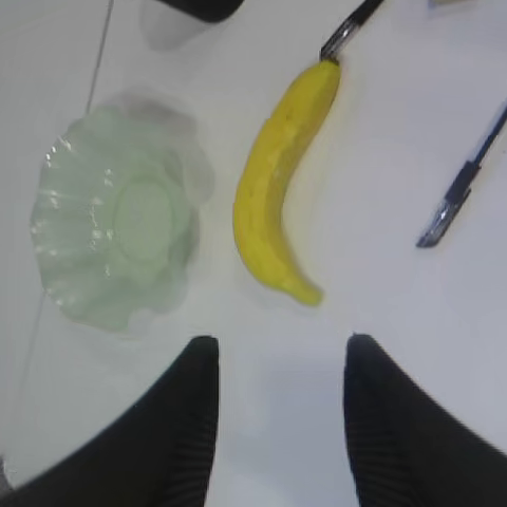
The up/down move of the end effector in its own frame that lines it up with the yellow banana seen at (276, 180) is 3.4 cm down.
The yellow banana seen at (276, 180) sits 41.6 cm from the camera.
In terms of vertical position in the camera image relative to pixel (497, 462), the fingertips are further up.
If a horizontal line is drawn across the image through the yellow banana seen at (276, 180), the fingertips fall below it.
